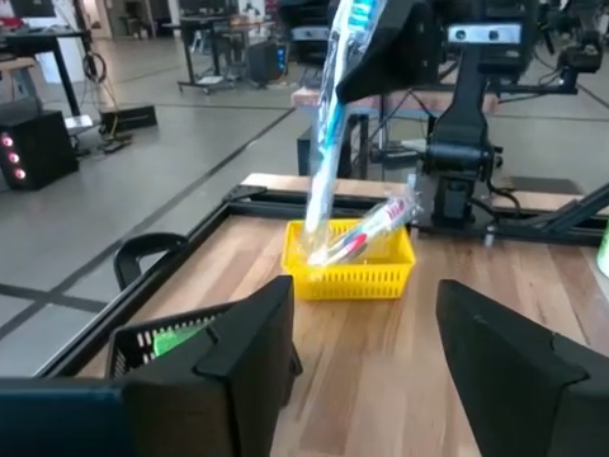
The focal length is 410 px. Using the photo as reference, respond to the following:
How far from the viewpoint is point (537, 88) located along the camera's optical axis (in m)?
1.469

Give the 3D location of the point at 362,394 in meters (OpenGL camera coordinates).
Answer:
(0.053, -0.153, -0.374)

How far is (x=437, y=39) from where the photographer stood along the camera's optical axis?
0.842ft

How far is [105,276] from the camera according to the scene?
2133mm

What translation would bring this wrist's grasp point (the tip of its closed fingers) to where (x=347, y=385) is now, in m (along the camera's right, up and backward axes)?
(0.023, -0.128, -0.275)

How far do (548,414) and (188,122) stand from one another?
16.252 feet

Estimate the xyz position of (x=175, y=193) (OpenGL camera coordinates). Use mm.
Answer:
(-916, 249, -3002)

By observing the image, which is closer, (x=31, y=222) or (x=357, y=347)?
(x=357, y=347)

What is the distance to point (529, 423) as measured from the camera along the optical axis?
0.207ft

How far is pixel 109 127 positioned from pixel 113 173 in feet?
3.280

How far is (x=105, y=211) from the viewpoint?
2812 mm

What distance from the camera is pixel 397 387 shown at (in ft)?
1.235

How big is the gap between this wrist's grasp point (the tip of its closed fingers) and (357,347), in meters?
0.336

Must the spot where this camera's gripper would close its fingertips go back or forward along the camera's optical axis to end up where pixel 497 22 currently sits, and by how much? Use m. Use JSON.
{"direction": "forward", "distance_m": 0.156}

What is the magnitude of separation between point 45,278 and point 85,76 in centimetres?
310.4

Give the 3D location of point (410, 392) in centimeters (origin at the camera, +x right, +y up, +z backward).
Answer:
(9.7, -15.1, -37.0)

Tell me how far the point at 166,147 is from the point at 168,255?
142.37 inches

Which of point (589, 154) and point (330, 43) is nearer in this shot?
point (330, 43)

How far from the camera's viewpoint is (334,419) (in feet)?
1.156

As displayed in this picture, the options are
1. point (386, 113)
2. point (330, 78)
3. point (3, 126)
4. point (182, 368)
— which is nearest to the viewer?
point (182, 368)

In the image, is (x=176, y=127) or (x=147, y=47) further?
(x=147, y=47)

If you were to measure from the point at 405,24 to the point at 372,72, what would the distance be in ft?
0.120

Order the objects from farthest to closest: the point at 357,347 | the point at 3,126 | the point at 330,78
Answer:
the point at 3,126 → the point at 357,347 → the point at 330,78

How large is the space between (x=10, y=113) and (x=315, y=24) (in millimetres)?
3610

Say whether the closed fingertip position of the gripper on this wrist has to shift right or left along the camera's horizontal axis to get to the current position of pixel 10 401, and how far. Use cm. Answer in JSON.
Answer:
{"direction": "left", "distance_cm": 4.2}

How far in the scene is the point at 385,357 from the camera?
411 millimetres

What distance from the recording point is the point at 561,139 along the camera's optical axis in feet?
11.472
